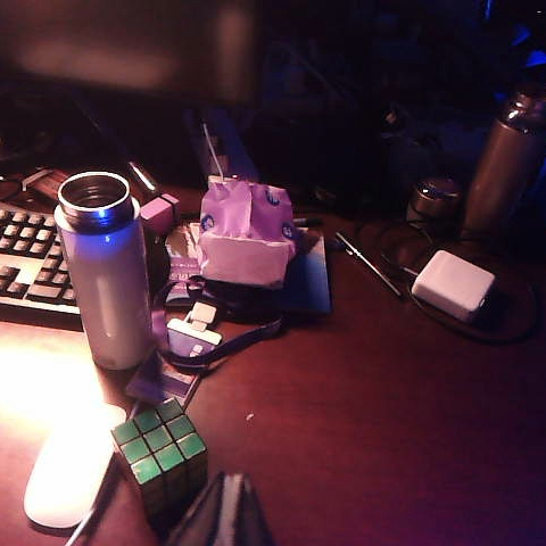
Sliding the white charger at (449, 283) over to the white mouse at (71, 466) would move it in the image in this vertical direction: down.
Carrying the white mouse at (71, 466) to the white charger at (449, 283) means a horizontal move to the right in the frame.
